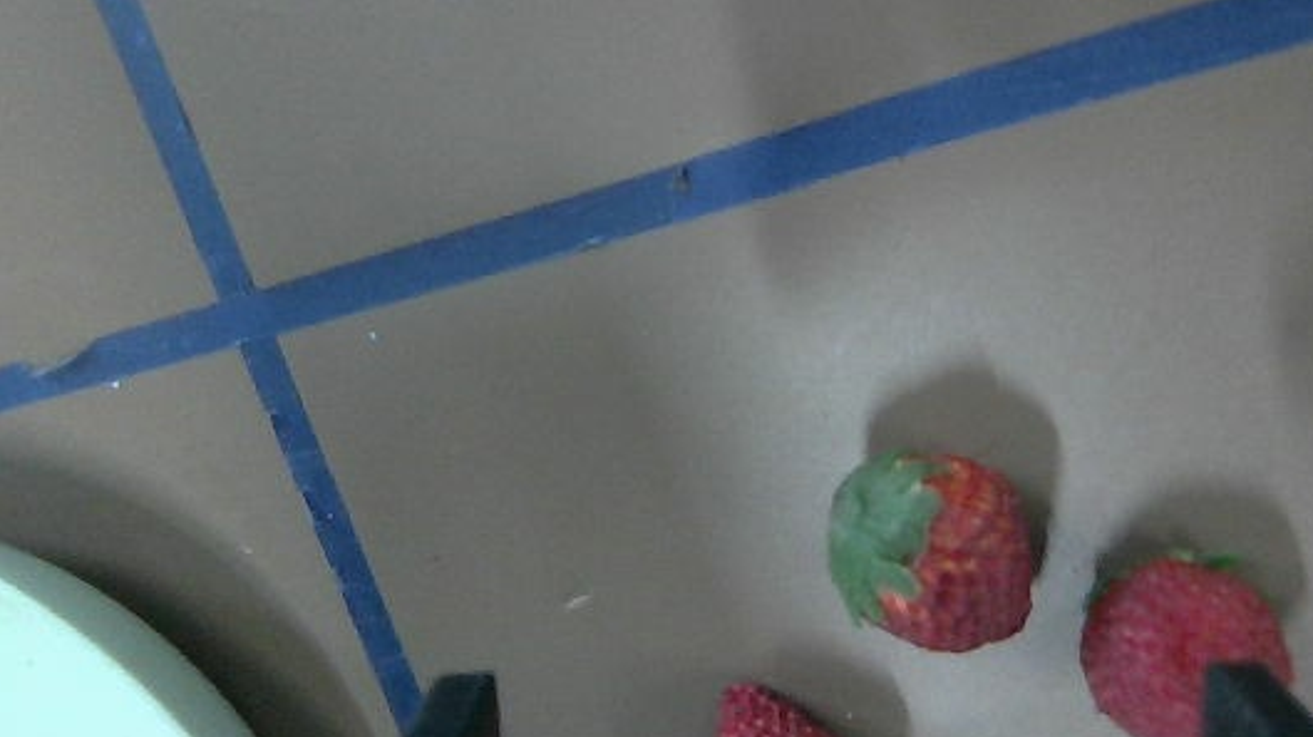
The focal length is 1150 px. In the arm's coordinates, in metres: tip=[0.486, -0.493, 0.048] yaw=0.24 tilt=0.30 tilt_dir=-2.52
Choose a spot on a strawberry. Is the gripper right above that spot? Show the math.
Strawberry: pixel (932, 559)
Where the gripper would land: (877, 604)
Offset right in the image ≈ 0.008 m
Offset up in the image ≈ 0.009 m
Image right, in the arm's axes = (cos(yaw), sin(yaw)) = (cos(0.24), sin(0.24)) = (0.971, 0.238)
Image up, in the arm's axes = (-sin(yaw), cos(yaw)) = (-0.238, 0.971)
Move = offset right * image right + offset up * image up = 0.008 * (0.971, 0.238) + 0.009 * (-0.238, 0.971) = (0.006, 0.011) m
Target = tip + move = (0.486, -0.493) + (0.006, 0.011) = (0.492, -0.482) m
Distance to move = sqrt(0.006^2 + 0.011^2) = 0.013 m
Lined up (within 0.02 m)? 0.013 < 0.02, so yes
